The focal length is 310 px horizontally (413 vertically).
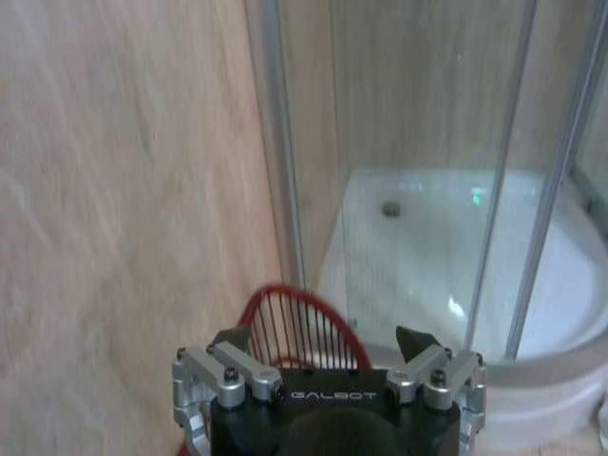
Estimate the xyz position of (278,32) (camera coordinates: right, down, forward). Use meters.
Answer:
(-0.045, -0.219, 0.451)

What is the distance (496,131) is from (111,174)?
489 mm

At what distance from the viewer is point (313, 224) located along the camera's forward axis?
0.590m

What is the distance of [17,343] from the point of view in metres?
0.212

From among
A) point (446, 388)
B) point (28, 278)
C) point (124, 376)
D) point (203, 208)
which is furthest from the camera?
point (203, 208)

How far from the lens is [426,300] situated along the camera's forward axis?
1.981 ft

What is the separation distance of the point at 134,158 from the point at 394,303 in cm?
49.9

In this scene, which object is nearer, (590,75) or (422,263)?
(590,75)

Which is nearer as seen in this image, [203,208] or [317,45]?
[203,208]

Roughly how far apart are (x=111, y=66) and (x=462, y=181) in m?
0.475

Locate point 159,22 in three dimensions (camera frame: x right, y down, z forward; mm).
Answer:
(-147, -154, 301)

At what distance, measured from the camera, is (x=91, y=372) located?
0.864ft

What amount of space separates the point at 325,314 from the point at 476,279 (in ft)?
0.949

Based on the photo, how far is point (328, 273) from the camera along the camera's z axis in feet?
2.080

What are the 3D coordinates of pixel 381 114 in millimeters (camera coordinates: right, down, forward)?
(114, -140, 490)

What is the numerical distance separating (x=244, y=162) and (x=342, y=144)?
0.166 metres

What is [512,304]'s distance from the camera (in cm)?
57.1

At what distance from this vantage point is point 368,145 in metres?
0.514

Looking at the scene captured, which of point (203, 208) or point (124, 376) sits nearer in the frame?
point (124, 376)

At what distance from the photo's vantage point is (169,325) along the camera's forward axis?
0.348 metres

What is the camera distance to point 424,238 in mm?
552

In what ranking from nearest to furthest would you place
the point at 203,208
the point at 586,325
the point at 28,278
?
the point at 28,278 → the point at 203,208 → the point at 586,325

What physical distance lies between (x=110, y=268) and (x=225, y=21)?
0.881 feet
